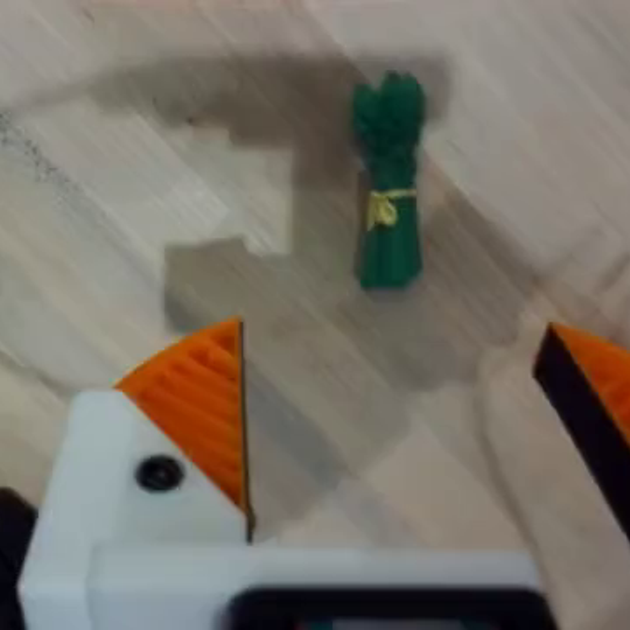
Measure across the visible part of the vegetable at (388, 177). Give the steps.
True size: about 10.1 cm
Edges: (388, 72), (388, 289)
Apparent size = 289 - 72 = 217 px
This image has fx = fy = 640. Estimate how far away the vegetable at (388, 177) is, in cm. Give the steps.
Distance from the camera = focal length * true size / apparent size = 640 * 10.1 / 217 = 29.8 cm
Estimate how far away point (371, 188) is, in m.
0.319
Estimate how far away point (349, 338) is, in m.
0.343
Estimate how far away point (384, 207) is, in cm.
30.3
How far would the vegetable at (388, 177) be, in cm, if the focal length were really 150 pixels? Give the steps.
Distance from the camera = focal length * true size / apparent size = 150 * 10.1 / 217 = 7.0 cm
